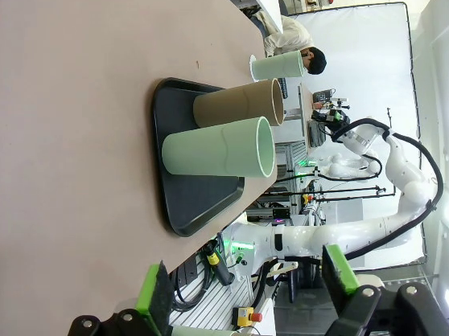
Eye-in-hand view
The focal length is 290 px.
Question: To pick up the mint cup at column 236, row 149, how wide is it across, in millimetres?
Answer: 71 mm.

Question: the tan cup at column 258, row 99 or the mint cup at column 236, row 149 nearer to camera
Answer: The mint cup.

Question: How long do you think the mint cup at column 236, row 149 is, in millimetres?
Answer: 173 mm.

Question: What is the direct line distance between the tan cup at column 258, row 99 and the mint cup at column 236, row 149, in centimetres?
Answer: 13.3 cm.

